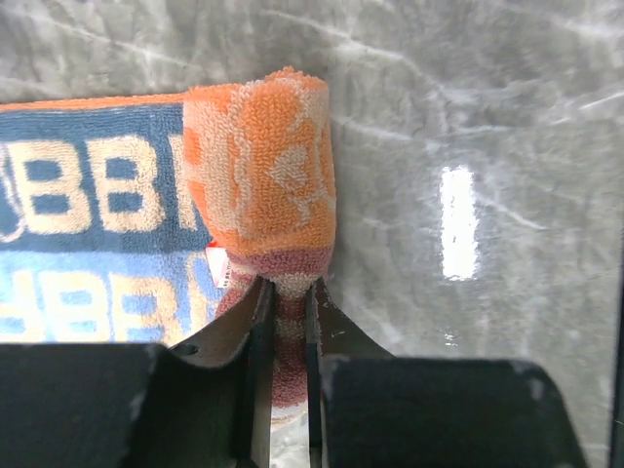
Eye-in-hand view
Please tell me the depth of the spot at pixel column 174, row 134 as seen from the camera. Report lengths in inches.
6
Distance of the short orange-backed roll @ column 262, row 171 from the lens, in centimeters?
12
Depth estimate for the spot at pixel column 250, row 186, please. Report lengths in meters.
0.12
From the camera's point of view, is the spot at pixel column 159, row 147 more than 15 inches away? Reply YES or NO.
NO.
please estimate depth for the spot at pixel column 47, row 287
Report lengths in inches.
7
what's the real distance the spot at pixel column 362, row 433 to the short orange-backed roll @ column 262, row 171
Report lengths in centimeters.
10
